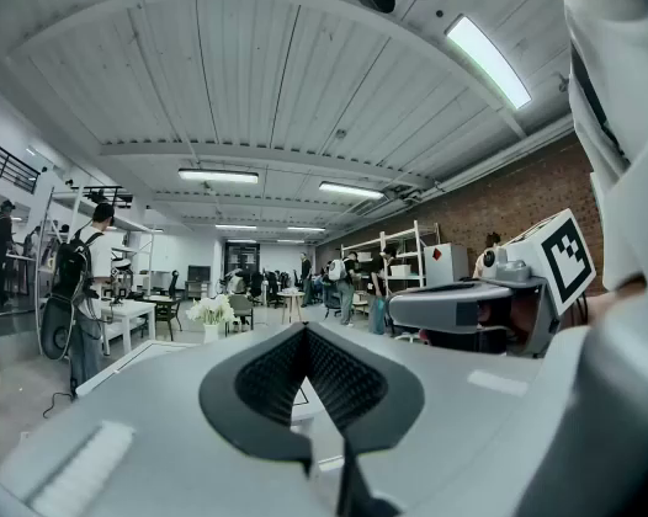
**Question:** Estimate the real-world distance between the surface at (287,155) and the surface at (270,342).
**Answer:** 277 cm

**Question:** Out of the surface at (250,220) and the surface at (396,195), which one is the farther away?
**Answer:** the surface at (250,220)

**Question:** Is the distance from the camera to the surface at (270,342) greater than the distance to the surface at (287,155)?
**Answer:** no

